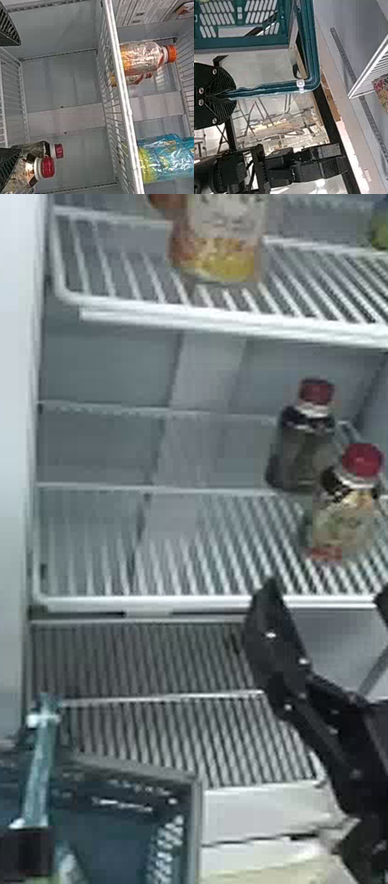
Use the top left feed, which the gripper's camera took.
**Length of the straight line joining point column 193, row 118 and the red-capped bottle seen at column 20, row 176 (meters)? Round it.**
It comes to 0.56 m.

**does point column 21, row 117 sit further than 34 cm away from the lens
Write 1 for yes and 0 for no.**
1

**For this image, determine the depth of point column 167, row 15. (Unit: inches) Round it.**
19 in from the camera.

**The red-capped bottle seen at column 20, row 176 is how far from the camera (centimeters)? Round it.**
About 31 cm.

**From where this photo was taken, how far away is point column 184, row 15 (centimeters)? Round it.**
Approximately 49 cm.

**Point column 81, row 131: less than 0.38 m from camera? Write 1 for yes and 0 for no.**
0

